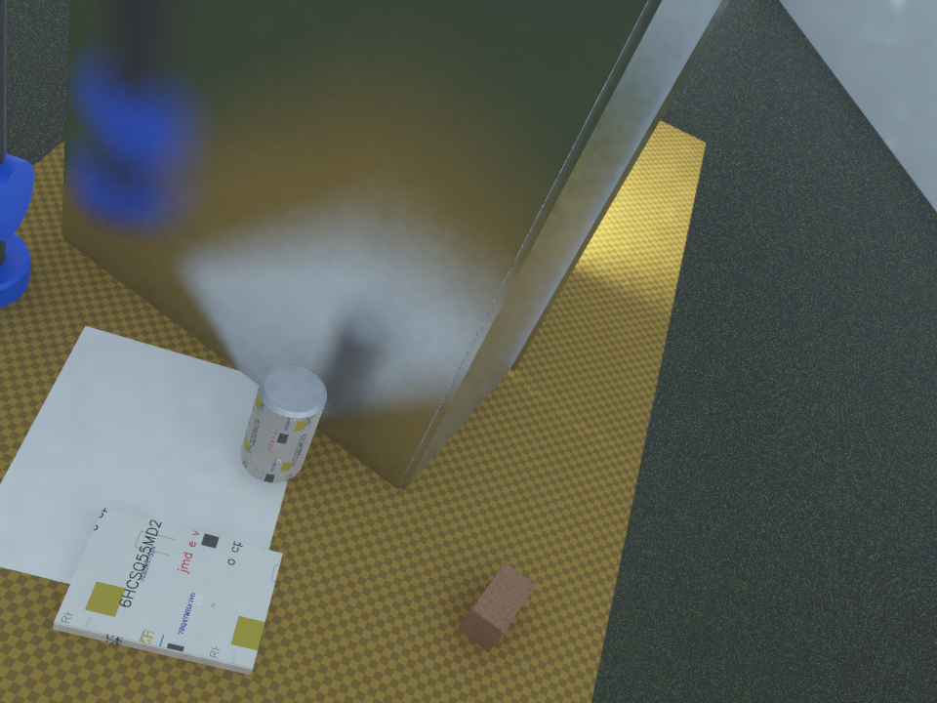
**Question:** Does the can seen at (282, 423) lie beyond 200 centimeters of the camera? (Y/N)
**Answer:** N.

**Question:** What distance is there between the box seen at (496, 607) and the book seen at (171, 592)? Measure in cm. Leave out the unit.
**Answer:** 30.6

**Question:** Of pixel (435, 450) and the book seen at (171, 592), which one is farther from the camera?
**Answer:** pixel (435, 450)

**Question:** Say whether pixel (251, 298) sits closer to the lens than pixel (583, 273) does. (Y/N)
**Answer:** Y.

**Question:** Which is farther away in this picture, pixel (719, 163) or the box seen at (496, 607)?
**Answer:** pixel (719, 163)

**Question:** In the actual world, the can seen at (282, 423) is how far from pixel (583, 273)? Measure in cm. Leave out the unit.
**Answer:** 62.3

